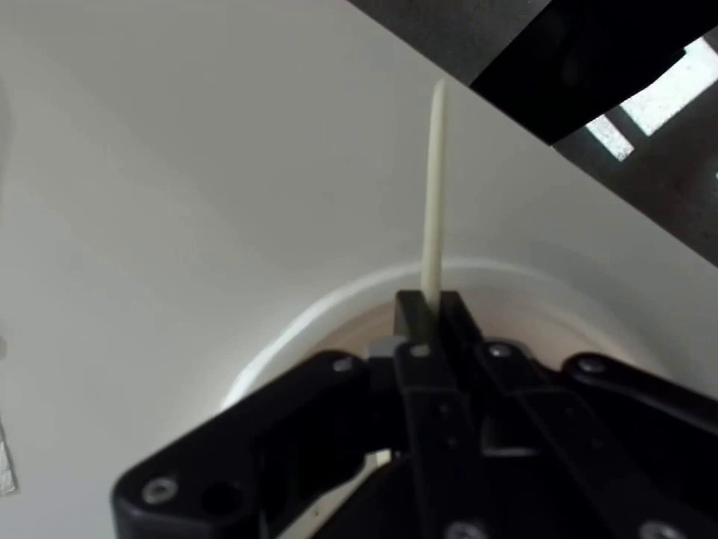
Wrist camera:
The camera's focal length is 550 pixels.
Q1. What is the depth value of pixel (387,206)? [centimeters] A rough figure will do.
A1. About 24 cm

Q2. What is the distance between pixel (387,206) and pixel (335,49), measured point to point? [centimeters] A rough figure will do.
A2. About 7 cm

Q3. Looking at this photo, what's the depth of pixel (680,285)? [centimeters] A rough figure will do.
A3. About 27 cm

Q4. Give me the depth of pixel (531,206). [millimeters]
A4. About 254 mm

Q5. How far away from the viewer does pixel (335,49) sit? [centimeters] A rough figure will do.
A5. About 24 cm

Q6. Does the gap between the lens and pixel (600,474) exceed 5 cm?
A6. Yes

